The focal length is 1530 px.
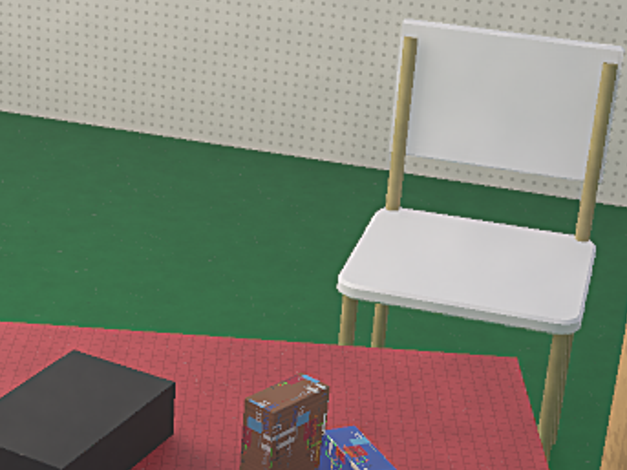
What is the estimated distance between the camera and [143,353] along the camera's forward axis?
1.995 m

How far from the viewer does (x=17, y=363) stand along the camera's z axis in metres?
1.943

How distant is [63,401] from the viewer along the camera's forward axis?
1717 millimetres

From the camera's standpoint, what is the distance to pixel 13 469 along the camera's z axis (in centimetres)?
161.6

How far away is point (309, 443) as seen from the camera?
1.623 metres

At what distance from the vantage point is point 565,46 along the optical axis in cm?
292.5

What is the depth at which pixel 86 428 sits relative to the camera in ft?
5.463

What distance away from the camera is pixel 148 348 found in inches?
79.17

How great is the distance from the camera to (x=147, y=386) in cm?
176.5
